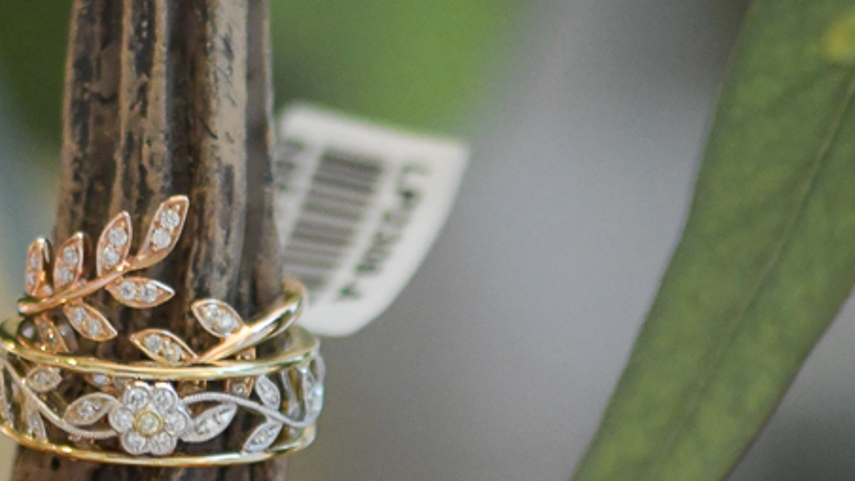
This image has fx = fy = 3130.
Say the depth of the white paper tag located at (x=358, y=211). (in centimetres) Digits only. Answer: 21.0
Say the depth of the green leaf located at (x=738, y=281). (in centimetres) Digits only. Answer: 18.0
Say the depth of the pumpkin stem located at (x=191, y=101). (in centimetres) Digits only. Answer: 18.3
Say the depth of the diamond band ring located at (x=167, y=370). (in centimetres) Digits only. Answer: 17.9
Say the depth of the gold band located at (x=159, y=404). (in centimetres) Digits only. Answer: 17.9
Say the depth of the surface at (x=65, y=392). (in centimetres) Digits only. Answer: 18.3
